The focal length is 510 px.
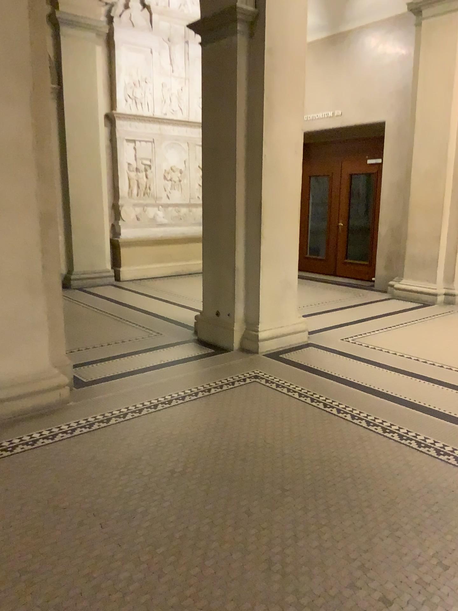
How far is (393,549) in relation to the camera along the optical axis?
7.26 feet

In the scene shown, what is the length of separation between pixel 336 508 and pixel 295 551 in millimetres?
393

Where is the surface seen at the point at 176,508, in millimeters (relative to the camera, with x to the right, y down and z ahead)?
(-253, 1027, 2490)

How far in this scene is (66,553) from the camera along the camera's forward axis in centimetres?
217

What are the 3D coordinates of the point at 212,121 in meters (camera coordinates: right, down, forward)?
(-0.15, -1.70, 4.87)

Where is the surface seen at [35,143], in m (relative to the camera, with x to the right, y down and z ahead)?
(-1.32, -1.07, 3.48)

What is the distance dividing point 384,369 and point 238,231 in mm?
1853

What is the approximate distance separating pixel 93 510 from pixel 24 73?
2.80 m

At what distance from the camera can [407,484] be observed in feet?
8.88

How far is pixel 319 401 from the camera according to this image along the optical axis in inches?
150

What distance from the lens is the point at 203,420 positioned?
3.49 meters

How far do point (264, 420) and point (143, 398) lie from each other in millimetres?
946

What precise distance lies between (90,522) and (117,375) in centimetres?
199

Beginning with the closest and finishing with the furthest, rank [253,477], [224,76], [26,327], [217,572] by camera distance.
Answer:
1. [217,572]
2. [253,477]
3. [26,327]
4. [224,76]

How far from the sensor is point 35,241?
141 inches

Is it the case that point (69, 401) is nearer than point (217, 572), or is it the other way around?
point (217, 572)

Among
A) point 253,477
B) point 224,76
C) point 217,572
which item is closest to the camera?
point 217,572

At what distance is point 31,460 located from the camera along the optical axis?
2.92 meters

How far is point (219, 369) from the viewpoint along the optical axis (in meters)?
4.44

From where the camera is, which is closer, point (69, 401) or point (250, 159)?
point (69, 401)

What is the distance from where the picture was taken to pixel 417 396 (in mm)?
3887

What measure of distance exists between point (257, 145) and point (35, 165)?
6.94 ft

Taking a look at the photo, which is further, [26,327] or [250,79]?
[250,79]
